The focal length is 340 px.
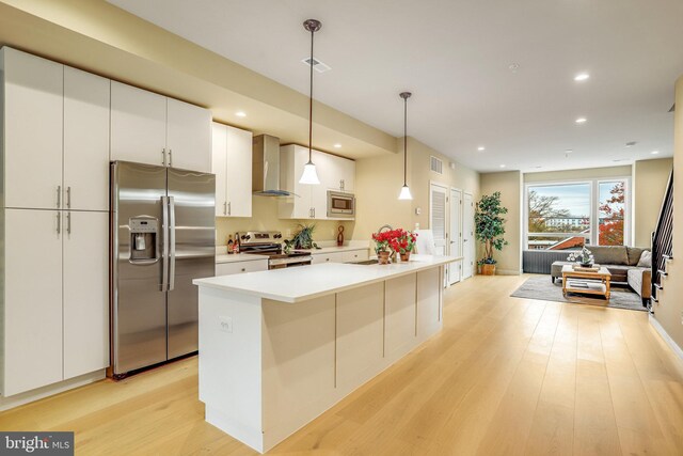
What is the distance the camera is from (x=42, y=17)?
204cm

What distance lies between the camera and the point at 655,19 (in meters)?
2.43

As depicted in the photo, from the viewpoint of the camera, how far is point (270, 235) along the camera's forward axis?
16.4 ft

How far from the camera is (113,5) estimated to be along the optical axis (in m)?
2.30

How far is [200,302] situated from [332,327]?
2.96ft

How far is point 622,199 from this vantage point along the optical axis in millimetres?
8141

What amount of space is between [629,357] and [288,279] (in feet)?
11.2

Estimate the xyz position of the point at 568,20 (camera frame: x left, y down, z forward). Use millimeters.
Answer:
(-1623, -1482, 2453)

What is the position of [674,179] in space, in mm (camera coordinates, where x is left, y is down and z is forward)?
(-3509, -505, 3605)

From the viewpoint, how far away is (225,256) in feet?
12.9

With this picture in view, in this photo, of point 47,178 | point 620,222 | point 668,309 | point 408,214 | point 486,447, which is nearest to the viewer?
point 486,447

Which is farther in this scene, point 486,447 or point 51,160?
point 51,160

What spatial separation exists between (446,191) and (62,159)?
6.26 metres

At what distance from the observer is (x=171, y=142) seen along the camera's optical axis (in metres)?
3.16

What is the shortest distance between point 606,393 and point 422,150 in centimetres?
429

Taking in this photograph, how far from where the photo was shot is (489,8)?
2.30 m

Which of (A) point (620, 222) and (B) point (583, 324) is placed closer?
(B) point (583, 324)

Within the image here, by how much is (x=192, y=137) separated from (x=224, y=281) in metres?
1.84

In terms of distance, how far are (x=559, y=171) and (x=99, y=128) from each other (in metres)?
9.67

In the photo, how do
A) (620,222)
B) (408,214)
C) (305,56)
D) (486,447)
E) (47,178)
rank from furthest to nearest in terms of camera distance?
(620,222)
(408,214)
(305,56)
(47,178)
(486,447)

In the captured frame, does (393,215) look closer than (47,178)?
No

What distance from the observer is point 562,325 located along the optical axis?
4.38m

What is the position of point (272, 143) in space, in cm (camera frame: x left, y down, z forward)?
(93, -113, 461)
